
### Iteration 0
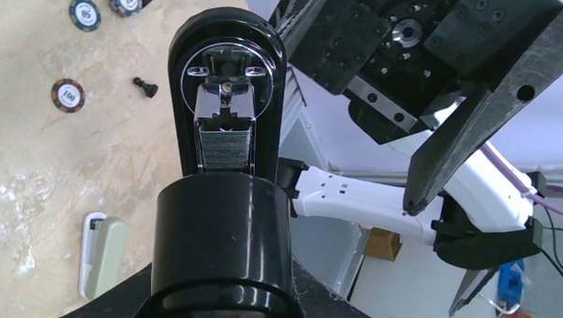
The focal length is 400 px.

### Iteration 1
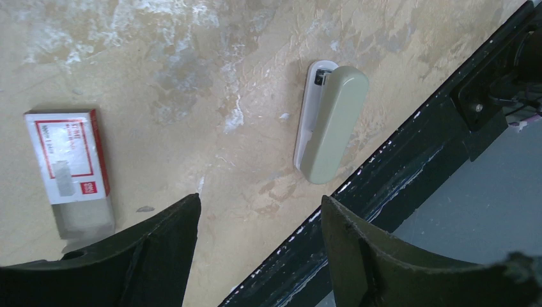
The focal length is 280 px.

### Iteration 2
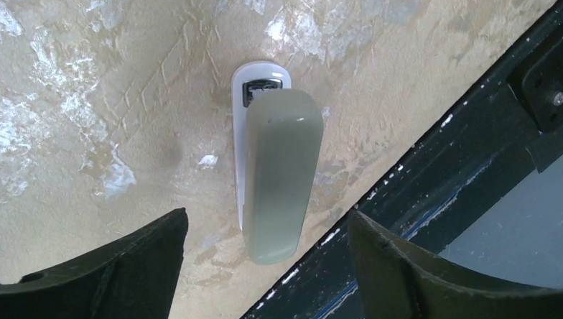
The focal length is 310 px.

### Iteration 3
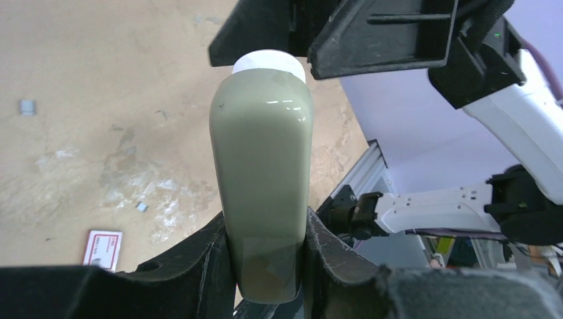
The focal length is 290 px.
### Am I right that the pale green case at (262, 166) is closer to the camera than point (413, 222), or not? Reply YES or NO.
YES

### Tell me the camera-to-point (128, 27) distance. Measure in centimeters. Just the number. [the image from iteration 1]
19.0

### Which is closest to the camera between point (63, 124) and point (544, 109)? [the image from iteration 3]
point (544, 109)

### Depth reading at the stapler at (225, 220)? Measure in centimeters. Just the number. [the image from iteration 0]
9.5

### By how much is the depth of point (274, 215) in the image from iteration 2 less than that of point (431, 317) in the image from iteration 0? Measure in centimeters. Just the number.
248.2

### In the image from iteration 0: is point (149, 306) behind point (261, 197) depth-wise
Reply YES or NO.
NO

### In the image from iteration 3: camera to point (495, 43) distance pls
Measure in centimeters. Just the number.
23.3

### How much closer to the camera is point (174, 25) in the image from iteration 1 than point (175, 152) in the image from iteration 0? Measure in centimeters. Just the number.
39.3

